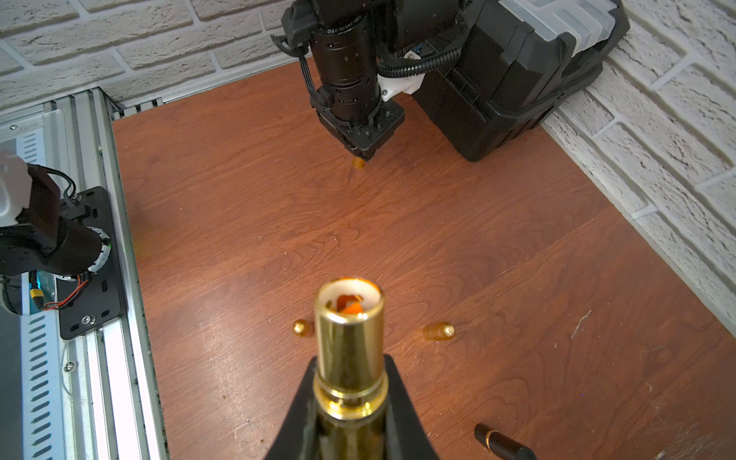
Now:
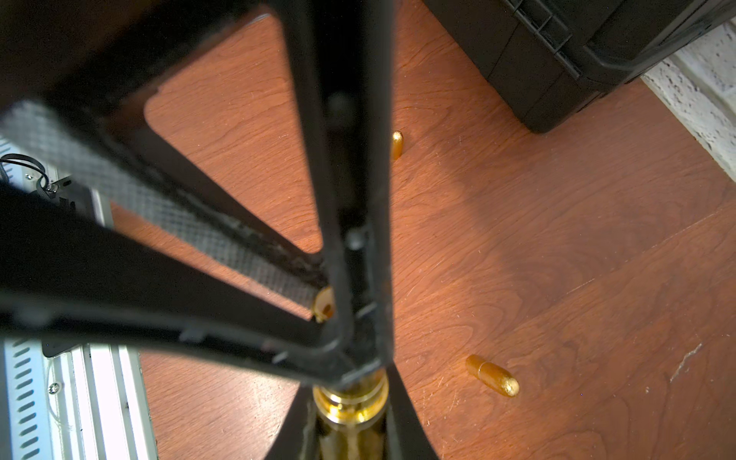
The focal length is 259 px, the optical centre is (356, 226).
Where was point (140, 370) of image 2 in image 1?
[149, 350]
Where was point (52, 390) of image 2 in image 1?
[67, 368]
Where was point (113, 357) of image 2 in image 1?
[124, 339]
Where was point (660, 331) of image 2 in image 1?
[562, 302]
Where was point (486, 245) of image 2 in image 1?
[436, 242]
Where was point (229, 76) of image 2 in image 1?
[234, 114]
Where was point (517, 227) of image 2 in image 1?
[459, 228]
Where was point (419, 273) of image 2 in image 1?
[386, 264]
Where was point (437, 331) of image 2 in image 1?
[400, 307]
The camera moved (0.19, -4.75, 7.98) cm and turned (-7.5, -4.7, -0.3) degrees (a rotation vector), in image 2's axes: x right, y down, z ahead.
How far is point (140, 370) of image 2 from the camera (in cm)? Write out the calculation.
Same point in image 1: (149, 350)
Lens distortion: small, but non-square pixels can throw off triangulation
Estimated depth ≈ 27.9 cm
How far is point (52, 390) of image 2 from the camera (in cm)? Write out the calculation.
Same point in image 1: (67, 368)
Lens distortion: small, but non-square pixels can throw off triangulation
Estimated depth ≈ 27.3 cm
